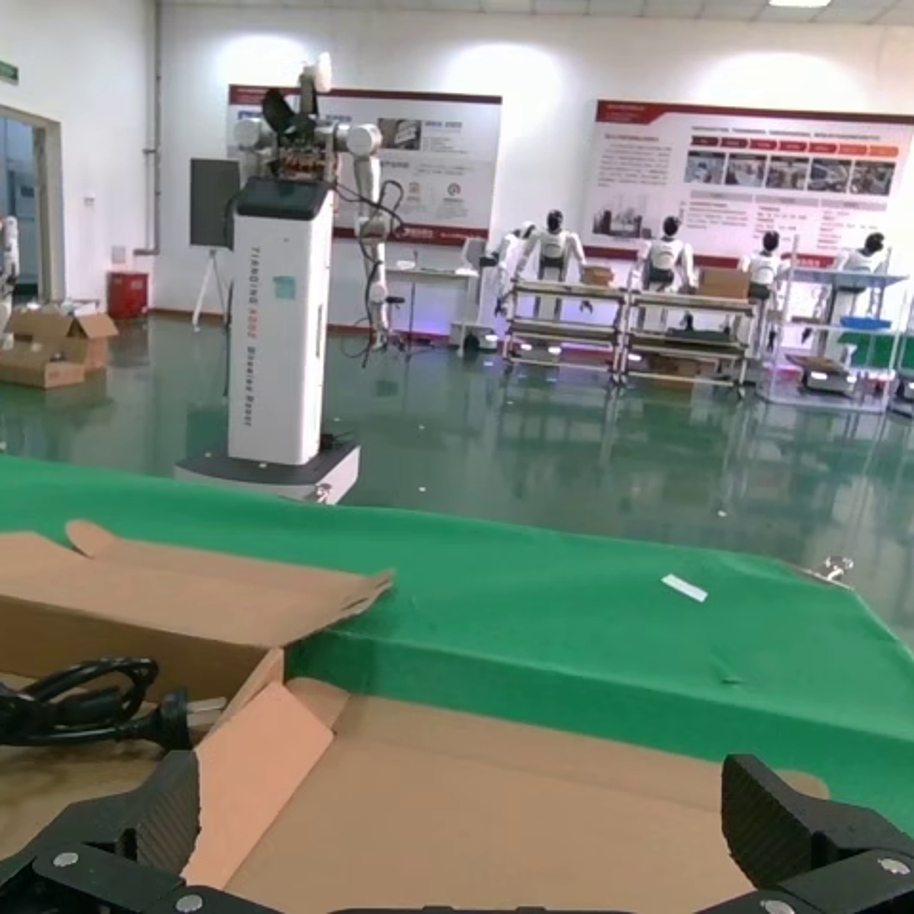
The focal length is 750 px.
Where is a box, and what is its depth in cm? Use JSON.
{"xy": [718, 284], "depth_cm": 567.4}
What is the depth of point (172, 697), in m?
0.408
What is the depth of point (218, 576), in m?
0.636
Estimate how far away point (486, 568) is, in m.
0.680
